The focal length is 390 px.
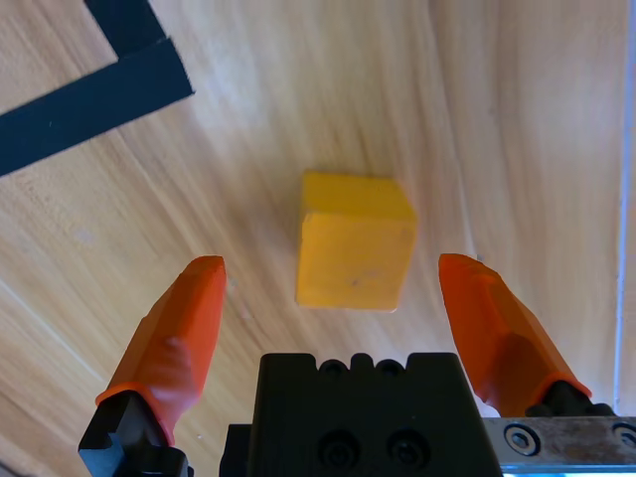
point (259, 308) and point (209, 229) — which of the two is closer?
point (209, 229)

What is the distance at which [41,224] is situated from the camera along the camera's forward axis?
170mm

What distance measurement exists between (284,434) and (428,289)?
0.471 feet

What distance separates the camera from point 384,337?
212mm

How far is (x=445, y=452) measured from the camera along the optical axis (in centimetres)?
6.3

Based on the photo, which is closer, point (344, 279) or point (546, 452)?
point (546, 452)

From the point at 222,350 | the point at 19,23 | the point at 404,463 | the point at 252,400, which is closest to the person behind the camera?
the point at 404,463

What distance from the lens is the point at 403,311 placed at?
0.665ft

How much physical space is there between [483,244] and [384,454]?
0.141 meters

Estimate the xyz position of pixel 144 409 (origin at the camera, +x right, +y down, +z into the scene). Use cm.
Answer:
(-3.9, 3.6, 8.6)

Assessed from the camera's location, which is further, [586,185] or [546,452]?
[586,185]

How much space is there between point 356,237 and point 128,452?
0.088 meters

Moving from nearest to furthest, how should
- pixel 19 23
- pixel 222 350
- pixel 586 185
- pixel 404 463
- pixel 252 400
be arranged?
1. pixel 404 463
2. pixel 19 23
3. pixel 586 185
4. pixel 222 350
5. pixel 252 400

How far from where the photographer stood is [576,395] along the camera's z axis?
88 millimetres

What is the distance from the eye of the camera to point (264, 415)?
2.72 inches

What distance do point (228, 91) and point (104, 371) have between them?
0.173 metres

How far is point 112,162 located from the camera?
0.515 ft

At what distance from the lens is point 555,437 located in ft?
0.247

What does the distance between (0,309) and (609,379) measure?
1.133ft

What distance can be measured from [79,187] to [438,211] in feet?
0.505

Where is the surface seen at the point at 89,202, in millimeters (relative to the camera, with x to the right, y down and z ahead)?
(-98, -19, 165)

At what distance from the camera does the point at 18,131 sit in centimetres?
14.9

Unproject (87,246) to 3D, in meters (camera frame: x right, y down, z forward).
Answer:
(-0.105, 0.000, 0.177)
